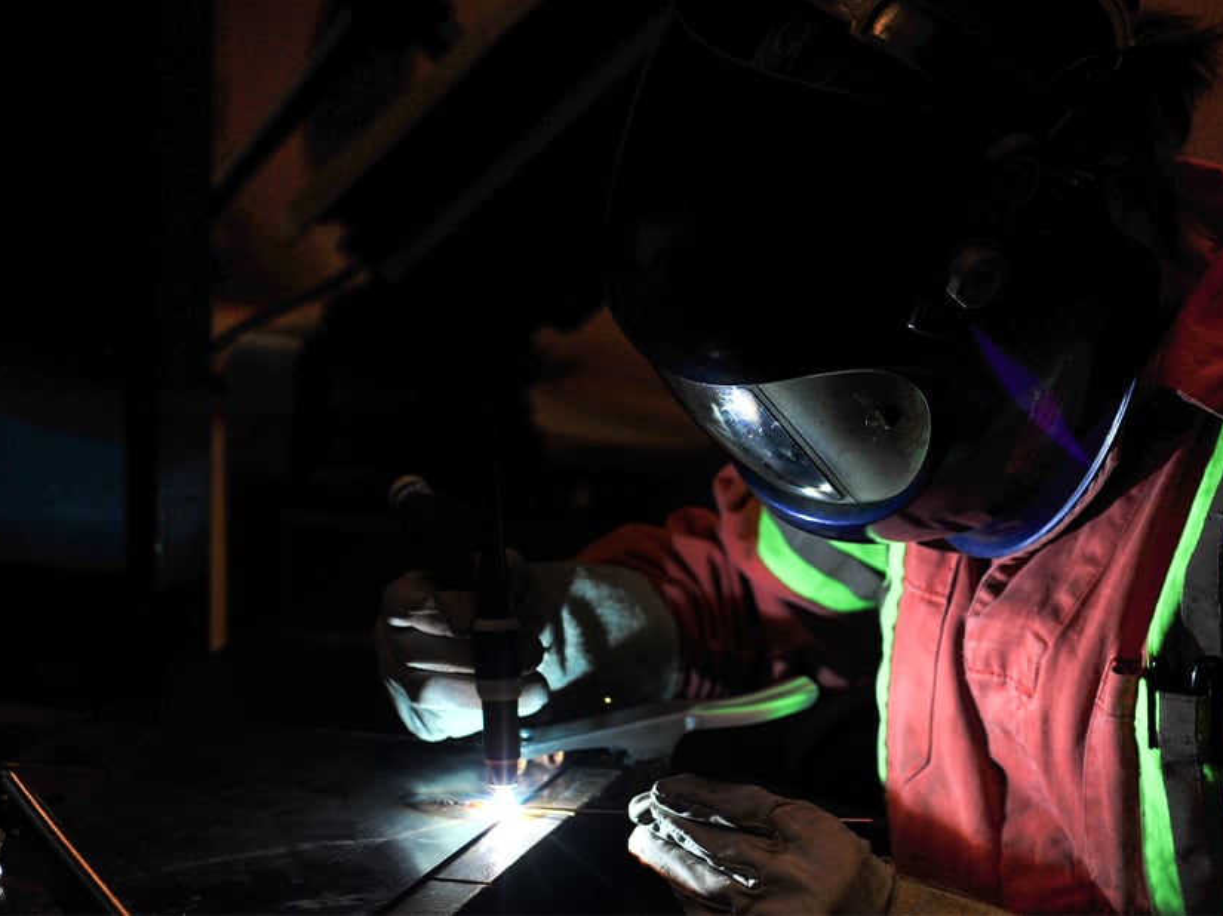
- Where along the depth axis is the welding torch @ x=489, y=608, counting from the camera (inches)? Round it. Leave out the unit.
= 41
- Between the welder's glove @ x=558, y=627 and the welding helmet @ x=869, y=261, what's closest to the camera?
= welding helmet
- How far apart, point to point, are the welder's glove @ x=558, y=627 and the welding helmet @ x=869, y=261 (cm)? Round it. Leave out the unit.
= 41
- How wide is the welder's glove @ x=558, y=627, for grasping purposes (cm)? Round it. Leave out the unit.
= 11
